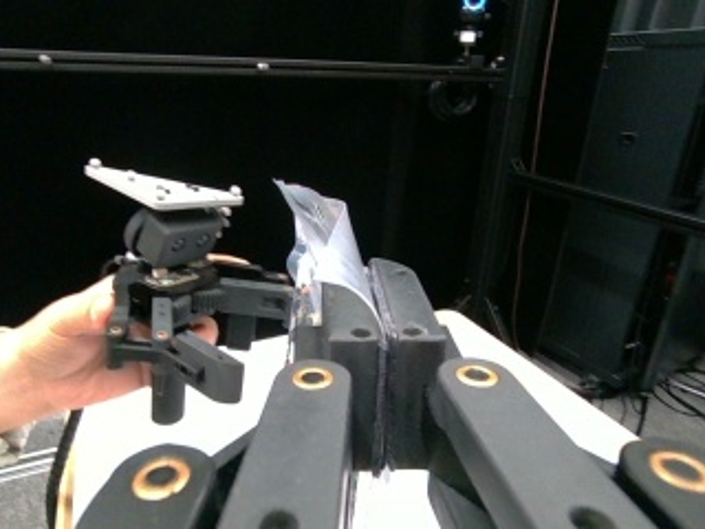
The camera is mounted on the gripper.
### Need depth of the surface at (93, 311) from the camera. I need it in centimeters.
27.4 centimeters

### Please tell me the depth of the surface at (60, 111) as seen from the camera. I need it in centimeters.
97.3 centimeters

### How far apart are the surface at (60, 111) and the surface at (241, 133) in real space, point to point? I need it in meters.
0.398 meters

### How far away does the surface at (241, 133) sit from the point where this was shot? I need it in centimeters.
118.0 centimeters

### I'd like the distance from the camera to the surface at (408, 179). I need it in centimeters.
148.8 centimeters

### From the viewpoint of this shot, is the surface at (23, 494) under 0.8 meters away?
nope

